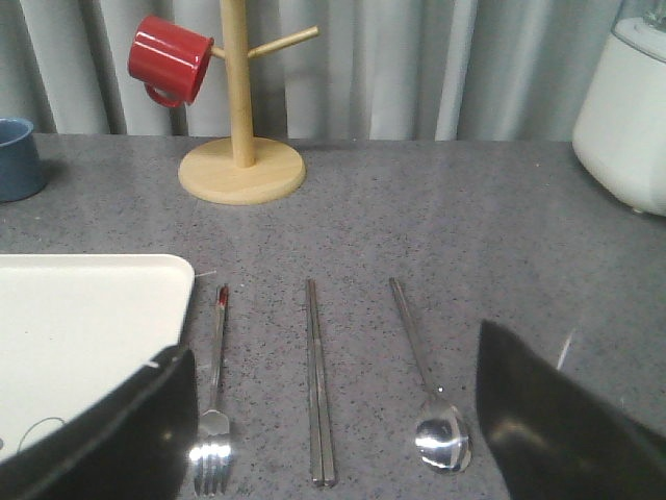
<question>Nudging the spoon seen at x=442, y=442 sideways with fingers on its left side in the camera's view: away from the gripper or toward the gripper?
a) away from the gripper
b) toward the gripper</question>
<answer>a) away from the gripper</answer>
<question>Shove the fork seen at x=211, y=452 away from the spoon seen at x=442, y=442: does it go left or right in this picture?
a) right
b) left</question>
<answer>b) left</answer>
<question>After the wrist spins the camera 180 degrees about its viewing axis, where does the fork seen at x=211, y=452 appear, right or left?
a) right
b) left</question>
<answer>a) right</answer>
